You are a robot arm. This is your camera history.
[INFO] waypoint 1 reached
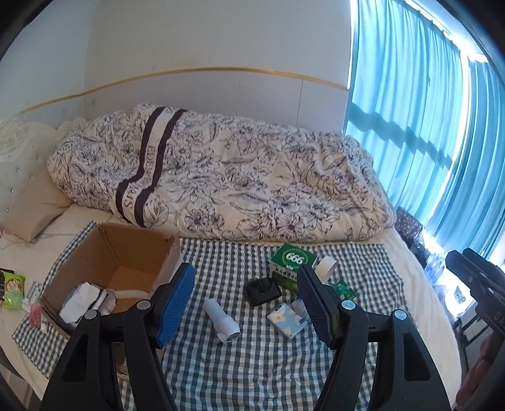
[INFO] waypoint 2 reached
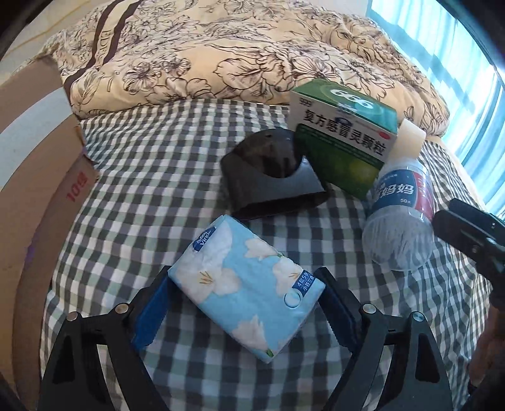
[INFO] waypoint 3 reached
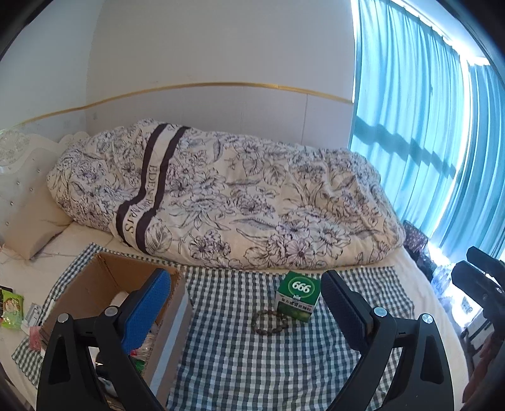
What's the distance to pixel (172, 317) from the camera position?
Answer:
about 26.6 centimetres
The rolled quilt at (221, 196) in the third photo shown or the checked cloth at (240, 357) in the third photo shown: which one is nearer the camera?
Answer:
the checked cloth
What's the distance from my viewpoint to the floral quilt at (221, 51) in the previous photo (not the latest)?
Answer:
about 21.3 centimetres
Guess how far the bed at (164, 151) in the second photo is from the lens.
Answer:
about 18.7 centimetres
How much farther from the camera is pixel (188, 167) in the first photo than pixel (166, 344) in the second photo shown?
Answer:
64.3 centimetres
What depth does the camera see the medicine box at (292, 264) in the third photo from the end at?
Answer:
about 41.2 centimetres
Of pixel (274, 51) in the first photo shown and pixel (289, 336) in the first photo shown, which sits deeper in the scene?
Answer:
pixel (274, 51) in the first photo shown
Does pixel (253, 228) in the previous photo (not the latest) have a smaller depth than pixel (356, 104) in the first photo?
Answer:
yes
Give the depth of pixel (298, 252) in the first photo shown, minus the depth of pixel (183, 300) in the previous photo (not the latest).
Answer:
33.1 centimetres
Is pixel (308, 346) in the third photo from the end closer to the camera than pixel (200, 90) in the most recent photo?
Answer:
yes
